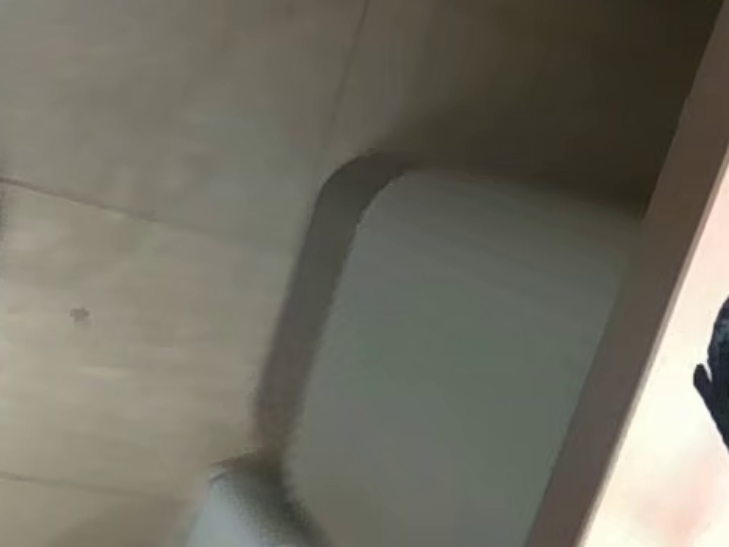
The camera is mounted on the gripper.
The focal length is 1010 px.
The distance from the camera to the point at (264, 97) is 69.6 centimetres.
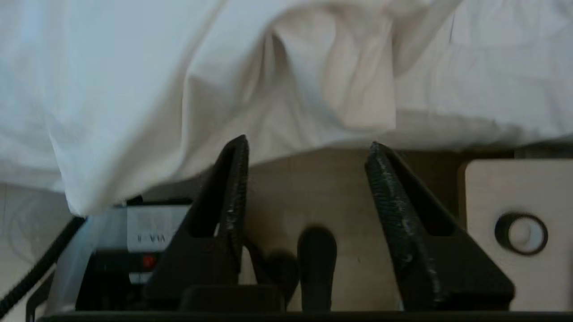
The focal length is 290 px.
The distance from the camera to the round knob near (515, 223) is 36.8 centimetres.
